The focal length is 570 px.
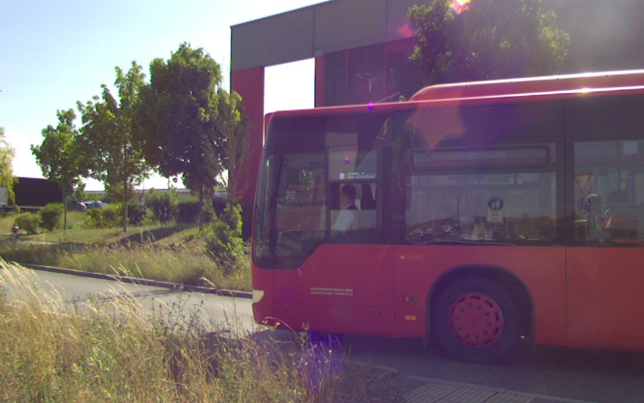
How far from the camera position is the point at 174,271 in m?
14.2

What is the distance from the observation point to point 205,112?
899 inches

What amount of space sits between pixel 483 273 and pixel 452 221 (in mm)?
610

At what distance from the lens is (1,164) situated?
36.2 m

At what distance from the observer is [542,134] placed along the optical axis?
581 centimetres

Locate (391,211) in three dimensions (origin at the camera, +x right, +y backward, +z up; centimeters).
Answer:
(77, -635, -11)

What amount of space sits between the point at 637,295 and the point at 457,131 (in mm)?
2308

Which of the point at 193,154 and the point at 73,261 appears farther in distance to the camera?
the point at 193,154

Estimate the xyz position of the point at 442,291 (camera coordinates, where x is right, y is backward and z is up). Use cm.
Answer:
(126, -602, -92)

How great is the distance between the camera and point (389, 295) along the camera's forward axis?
6158mm

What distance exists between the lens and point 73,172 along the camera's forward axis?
27.1 metres

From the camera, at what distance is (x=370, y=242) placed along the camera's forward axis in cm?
691

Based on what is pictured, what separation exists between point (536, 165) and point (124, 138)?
21.9 meters

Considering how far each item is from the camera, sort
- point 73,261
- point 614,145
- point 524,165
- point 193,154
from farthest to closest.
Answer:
point 193,154 > point 73,261 > point 524,165 > point 614,145

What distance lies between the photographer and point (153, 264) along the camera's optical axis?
48.2 feet

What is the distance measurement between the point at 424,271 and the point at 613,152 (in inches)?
135

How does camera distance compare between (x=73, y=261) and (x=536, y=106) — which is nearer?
(x=536, y=106)

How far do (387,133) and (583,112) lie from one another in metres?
1.98

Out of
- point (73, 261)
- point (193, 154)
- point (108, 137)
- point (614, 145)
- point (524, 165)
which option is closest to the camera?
point (614, 145)

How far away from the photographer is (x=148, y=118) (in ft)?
73.8

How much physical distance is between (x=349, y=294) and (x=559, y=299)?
2136 mm

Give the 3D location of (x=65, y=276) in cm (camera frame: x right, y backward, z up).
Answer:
(-704, -1555, -199)

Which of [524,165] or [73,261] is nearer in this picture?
[524,165]
